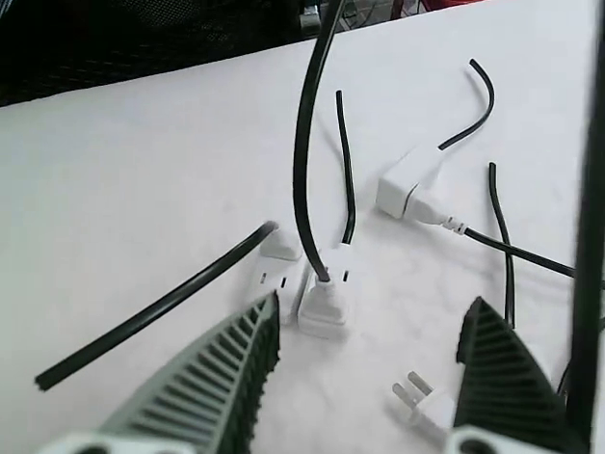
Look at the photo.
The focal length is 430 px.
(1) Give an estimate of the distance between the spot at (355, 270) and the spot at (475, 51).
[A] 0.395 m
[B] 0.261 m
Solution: B
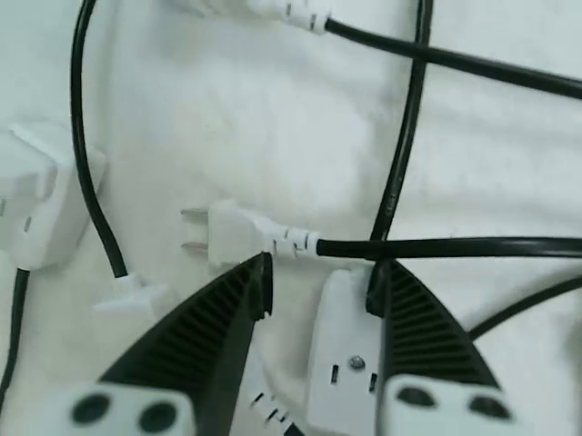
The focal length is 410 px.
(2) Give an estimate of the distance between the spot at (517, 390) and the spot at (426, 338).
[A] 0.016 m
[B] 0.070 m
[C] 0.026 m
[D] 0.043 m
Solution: B
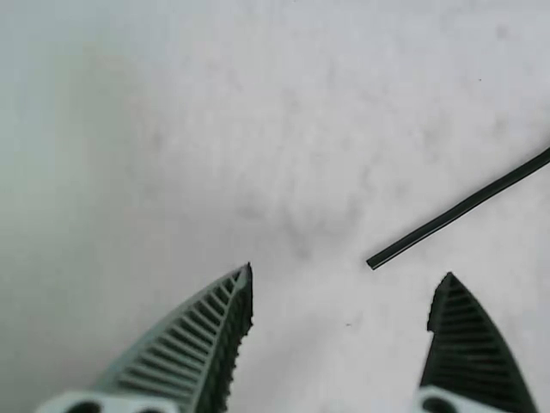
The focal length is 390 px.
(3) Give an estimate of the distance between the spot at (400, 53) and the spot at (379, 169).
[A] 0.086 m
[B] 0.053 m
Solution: B
